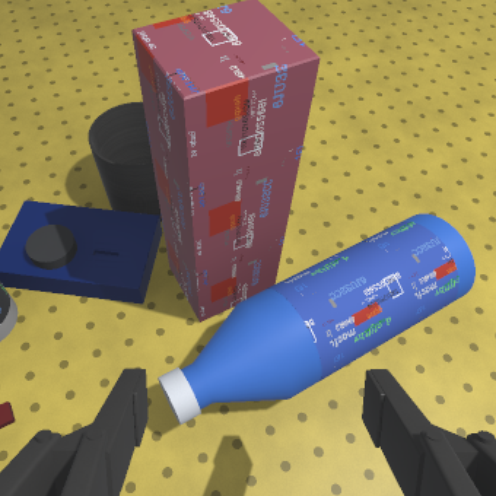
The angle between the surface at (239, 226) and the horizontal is 90 deg.
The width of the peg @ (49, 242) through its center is 34 mm.
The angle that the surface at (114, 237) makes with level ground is 0 deg.
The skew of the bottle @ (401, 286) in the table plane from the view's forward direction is 54 deg.
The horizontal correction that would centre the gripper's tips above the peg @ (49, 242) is 194 mm.
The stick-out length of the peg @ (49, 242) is 10 mm.
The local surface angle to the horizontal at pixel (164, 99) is 90 deg.
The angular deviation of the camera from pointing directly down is 36 deg.
